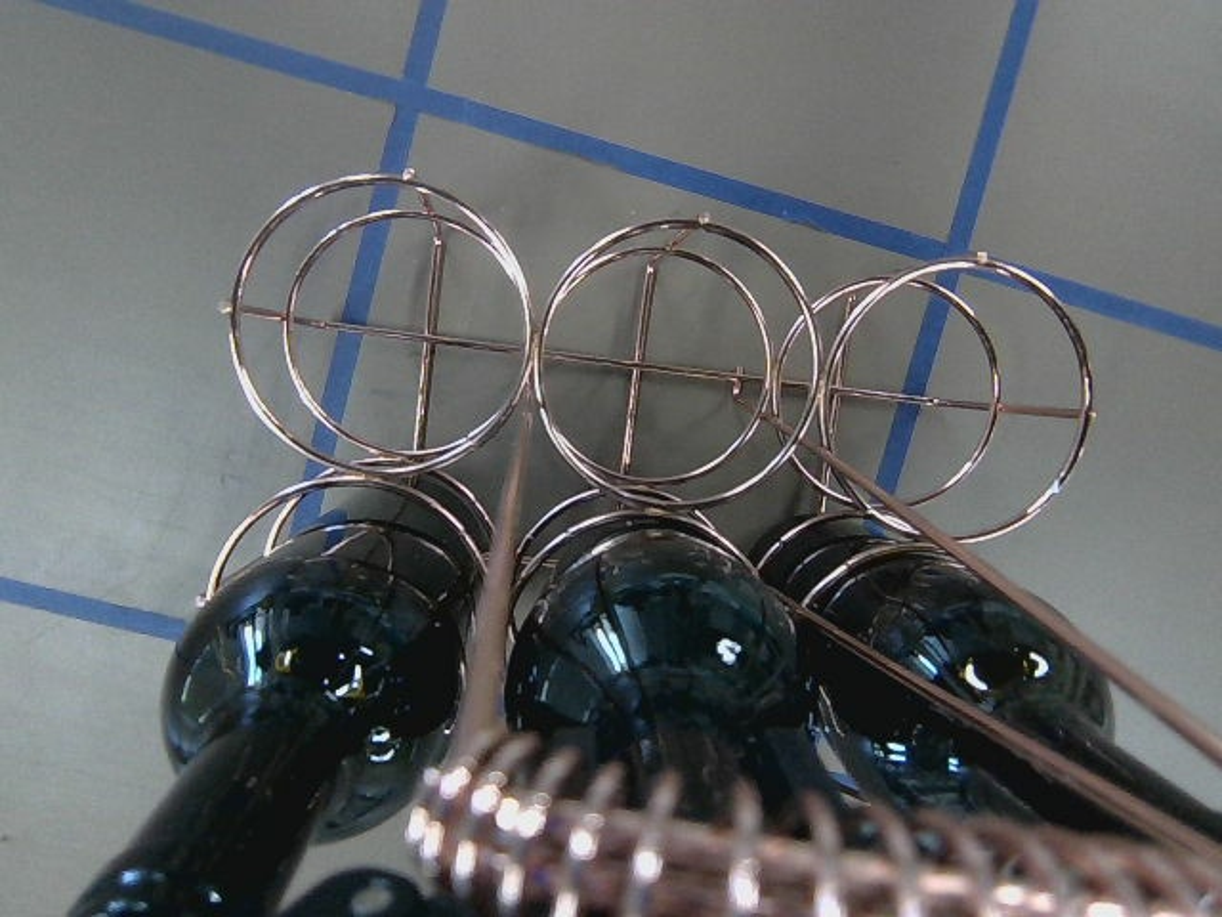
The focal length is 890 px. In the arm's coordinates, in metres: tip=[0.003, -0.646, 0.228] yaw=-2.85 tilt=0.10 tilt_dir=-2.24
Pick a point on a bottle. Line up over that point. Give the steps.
Bottle: at (316, 673)
Spot straight below the gripper: (680, 778)
Error right in the image ~ -0.076 m
Error up in the image ~ 0.009 m
Image right, in the arm's axes = (cos(yaw), sin(yaw)) = (cos(-2.85), sin(-2.85)) = (-0.958, -0.287)
Image up, in the arm's axes = (-sin(yaw), cos(yaw)) = (0.287, -0.958)
Move = error right * image right + error up * image up = -0.076 * (-0.958, -0.287) + 0.009 * (0.287, -0.958) = (0.075, 0.013) m
New position = tip + move = (0.003, -0.646) + (0.075, 0.013) = (0.078, -0.633) m
Length of the move = sqrt(0.075**2 + 0.013**2) = 0.076 m
Lined up already (within 0.02 m)? 0.076 >= 0.02, so no
